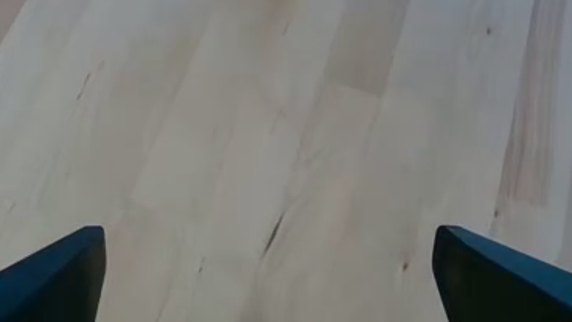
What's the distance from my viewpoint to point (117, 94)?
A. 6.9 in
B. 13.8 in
B. 13.8 in
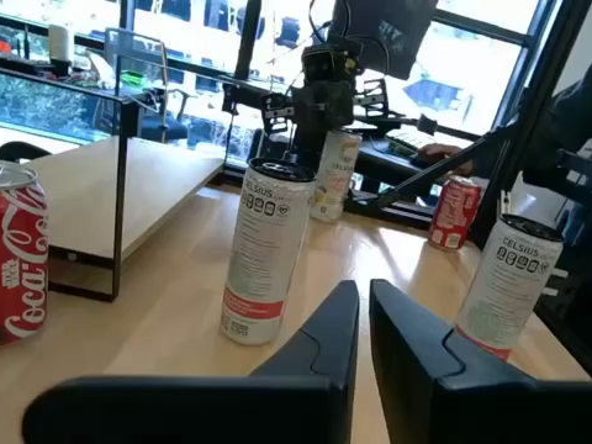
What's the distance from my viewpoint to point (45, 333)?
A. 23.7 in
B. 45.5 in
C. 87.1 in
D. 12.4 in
D. 12.4 in
